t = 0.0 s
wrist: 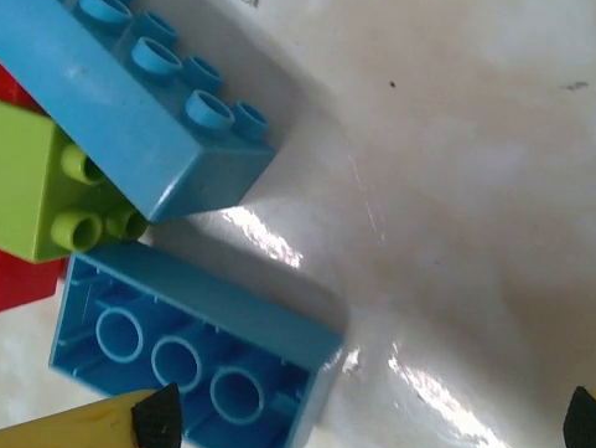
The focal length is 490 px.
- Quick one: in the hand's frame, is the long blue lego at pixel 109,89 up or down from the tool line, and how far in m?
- up: 0.056 m
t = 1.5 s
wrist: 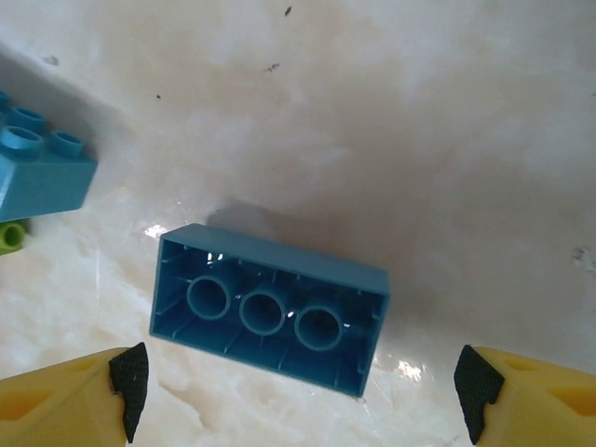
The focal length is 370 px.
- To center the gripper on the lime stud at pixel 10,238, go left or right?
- left
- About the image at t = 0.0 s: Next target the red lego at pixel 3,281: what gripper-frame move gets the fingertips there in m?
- left: 0.093 m, up: 0.008 m, forward: 0.036 m
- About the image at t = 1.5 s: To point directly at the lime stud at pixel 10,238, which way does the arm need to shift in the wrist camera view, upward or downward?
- up
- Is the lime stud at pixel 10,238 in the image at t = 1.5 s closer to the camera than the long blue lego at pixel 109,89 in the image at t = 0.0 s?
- no
